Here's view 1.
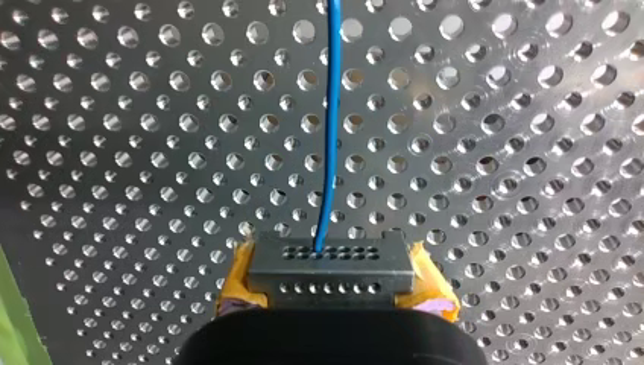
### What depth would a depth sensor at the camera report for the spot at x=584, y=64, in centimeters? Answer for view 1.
Around 18.2 centimeters.

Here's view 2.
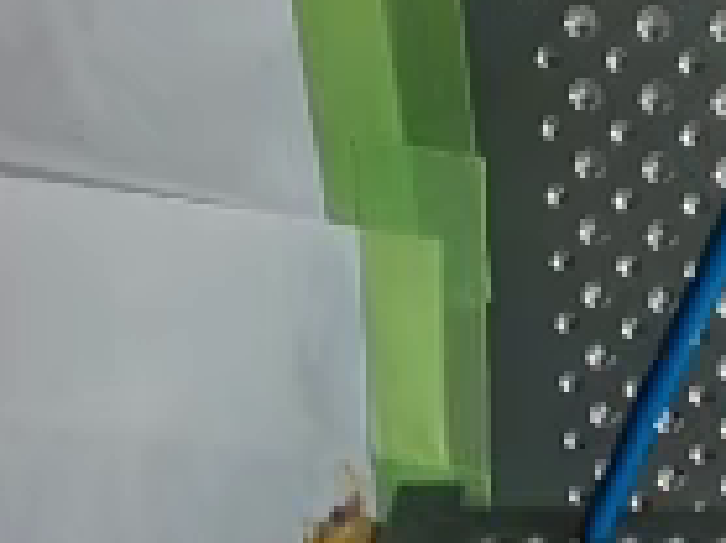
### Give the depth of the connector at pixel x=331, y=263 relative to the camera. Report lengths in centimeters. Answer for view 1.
Around 12.5 centimeters.

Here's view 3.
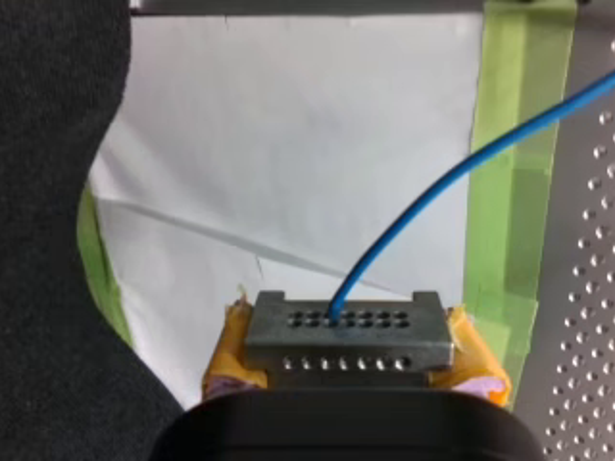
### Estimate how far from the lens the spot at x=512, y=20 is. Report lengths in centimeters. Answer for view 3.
Around 32.6 centimeters.

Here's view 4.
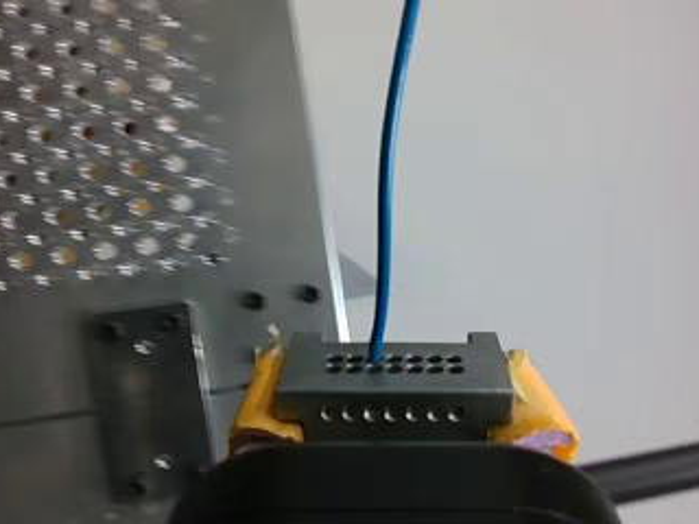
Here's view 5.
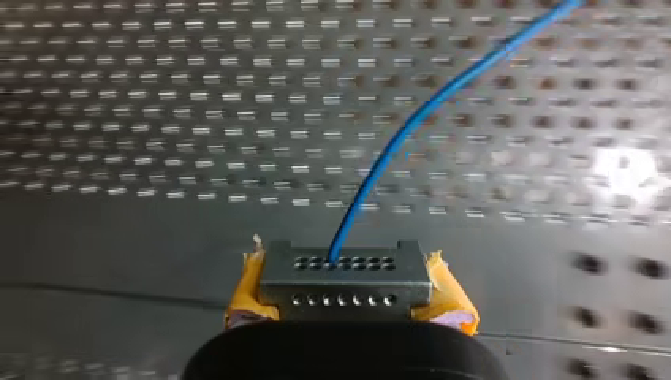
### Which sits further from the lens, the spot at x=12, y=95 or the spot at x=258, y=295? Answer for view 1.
The spot at x=12, y=95.

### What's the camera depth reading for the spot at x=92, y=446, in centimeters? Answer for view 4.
Around 34.3 centimeters.

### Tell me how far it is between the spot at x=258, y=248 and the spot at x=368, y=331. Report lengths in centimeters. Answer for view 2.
Around 4.2 centimeters.

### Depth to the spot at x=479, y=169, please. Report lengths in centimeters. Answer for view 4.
Around 39.8 centimeters.

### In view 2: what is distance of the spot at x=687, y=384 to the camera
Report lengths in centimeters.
Around 44.9 centimeters.

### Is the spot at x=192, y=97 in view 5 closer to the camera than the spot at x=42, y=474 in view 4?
Yes.

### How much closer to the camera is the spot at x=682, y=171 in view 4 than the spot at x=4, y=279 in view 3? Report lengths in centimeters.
12.5 centimeters.

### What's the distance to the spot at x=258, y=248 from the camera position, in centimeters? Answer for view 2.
Around 49.5 centimeters.

